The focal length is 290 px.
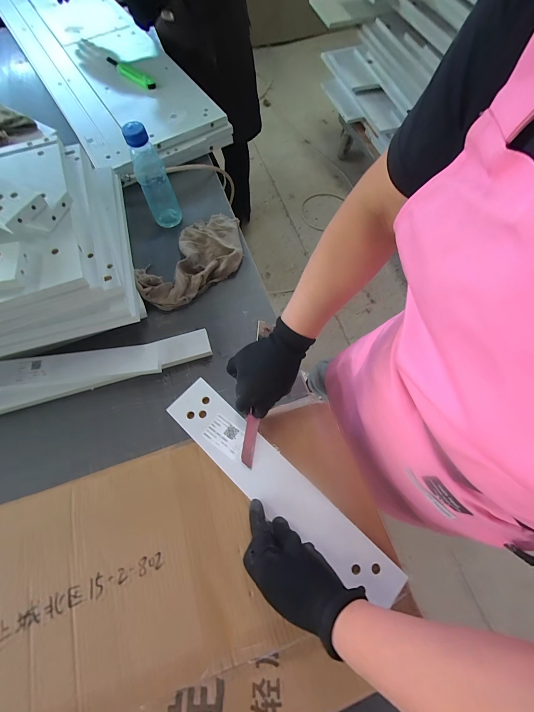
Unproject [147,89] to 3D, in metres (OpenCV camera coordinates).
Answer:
(-0.309, -0.690, 0.757)

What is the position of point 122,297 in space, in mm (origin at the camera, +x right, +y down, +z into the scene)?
(-232, -94, 468)

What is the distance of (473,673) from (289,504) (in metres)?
0.220

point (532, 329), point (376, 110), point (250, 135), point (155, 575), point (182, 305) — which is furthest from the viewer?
point (376, 110)

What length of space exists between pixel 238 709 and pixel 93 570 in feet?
0.743

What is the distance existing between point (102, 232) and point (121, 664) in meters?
0.601

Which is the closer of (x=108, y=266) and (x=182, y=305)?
(x=108, y=266)

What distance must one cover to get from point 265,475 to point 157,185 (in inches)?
22.77

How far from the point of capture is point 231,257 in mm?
602

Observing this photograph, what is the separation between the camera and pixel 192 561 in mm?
372

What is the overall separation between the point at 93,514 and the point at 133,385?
206 millimetres

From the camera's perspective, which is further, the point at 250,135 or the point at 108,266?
the point at 250,135

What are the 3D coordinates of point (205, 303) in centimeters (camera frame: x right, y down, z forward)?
(-12.4, -10.6, 58.8)

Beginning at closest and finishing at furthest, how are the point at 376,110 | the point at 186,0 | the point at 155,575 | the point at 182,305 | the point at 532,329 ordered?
the point at 532,329 < the point at 155,575 < the point at 182,305 < the point at 186,0 < the point at 376,110

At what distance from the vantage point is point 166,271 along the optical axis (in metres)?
0.633

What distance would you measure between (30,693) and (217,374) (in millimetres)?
435

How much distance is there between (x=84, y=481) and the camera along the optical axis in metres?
0.415

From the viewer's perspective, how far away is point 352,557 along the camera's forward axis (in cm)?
35.9

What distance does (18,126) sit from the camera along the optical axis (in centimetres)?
71.3

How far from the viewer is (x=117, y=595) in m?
0.357

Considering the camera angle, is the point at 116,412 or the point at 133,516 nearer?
the point at 133,516

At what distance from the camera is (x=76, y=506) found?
39.5 cm

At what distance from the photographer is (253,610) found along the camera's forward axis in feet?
1.153
